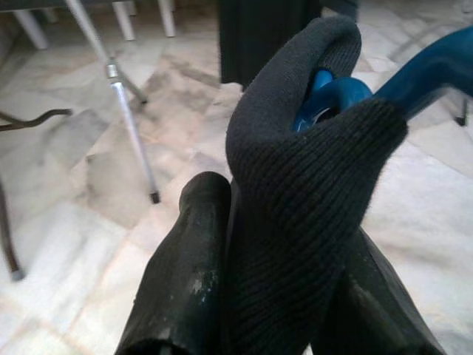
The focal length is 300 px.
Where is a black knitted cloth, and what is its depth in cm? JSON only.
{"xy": [306, 183], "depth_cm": 5.3}
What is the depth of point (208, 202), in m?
0.07
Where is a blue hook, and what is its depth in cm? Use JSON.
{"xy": [442, 66], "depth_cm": 5.6}
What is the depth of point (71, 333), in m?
0.67
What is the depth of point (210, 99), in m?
1.08
